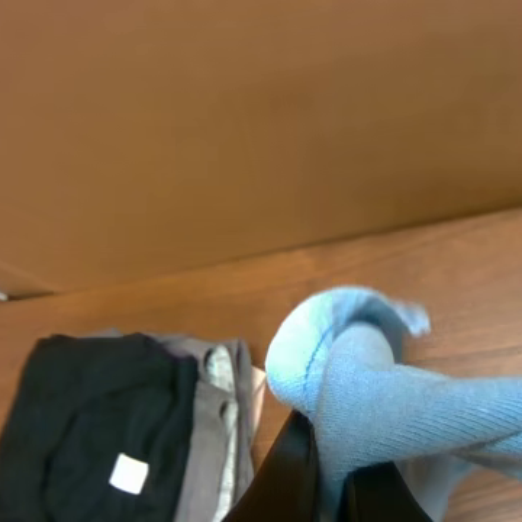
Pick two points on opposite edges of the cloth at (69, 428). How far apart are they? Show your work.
Physical size: about 19.2 cm
Edges: (3, 428), (192, 428)
Size in the image = 192 - 3 = 189 px
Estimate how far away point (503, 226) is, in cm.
55.9
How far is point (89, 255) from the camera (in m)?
0.59
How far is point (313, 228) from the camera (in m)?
0.57
